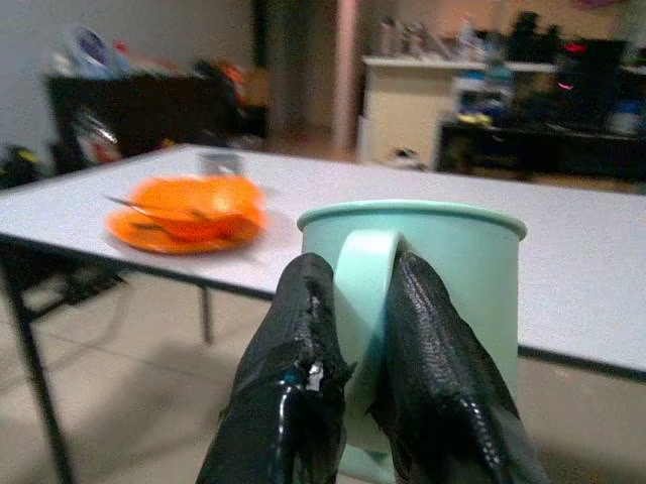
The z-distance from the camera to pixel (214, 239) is 54.4 cm.
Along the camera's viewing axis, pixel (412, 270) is 7.8 cm out.
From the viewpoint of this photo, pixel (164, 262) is 50.4 cm away.
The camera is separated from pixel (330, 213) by 12.3 cm.
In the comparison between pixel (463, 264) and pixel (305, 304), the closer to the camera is pixel (305, 304).
